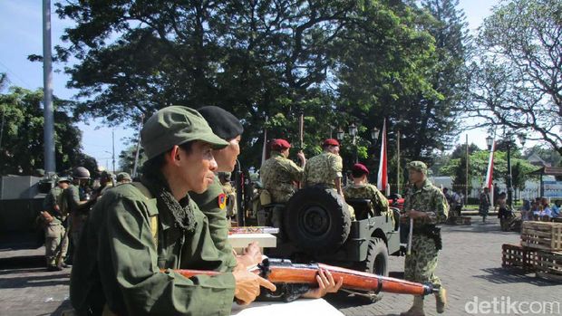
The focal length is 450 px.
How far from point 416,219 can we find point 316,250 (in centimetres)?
134

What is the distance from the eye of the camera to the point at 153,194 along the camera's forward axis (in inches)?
60.8

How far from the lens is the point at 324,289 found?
91.2 inches

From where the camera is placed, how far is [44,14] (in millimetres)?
13070

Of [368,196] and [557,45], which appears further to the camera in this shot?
[557,45]

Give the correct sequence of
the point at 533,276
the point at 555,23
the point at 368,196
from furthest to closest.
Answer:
the point at 555,23, the point at 533,276, the point at 368,196

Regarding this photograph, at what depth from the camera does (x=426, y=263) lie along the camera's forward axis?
17.5ft

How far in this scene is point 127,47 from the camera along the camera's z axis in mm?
19719

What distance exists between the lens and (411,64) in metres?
19.8

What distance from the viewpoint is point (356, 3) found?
19500 millimetres

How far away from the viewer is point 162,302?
50.0 inches

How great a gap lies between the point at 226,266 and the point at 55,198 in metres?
8.16

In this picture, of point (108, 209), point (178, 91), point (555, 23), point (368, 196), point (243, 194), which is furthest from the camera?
point (555, 23)

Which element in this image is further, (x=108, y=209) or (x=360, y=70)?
(x=360, y=70)

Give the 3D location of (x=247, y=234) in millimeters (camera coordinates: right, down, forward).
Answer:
(-229, 526, 3139)

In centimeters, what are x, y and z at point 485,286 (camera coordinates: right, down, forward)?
(335, 211, 744)

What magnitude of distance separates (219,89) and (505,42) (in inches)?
650

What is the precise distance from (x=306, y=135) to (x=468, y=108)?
13.0 m

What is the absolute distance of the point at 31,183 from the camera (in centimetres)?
991

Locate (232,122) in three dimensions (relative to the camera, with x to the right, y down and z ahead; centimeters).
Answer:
(-28, -20, 261)

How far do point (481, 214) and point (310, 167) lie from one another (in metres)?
19.2

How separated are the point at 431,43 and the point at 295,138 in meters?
7.62

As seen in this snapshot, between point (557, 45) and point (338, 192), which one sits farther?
point (557, 45)
